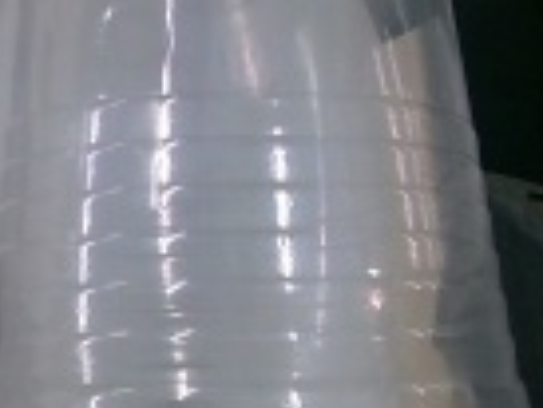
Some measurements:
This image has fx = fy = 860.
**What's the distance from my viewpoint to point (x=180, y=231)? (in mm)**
Approx. 77 mm

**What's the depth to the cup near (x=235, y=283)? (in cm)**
Approx. 7.6 cm

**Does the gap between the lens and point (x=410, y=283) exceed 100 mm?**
No

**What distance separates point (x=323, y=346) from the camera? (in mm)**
Approx. 76 mm

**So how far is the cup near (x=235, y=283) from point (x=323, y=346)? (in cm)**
Approx. 0.9 cm

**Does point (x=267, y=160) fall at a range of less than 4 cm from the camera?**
No

